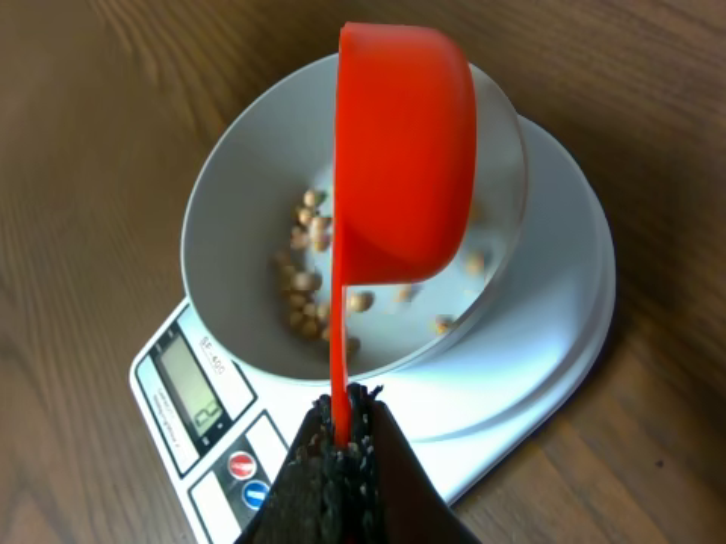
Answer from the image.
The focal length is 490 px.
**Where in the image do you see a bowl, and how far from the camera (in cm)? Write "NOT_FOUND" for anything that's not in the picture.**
248,180, 19.6 cm

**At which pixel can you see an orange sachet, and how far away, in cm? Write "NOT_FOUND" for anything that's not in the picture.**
NOT_FOUND

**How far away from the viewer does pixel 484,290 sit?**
~12.8 cm

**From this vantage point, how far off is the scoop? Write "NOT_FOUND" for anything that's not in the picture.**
~10.5 cm

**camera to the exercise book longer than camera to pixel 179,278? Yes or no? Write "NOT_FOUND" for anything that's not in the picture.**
NOT_FOUND

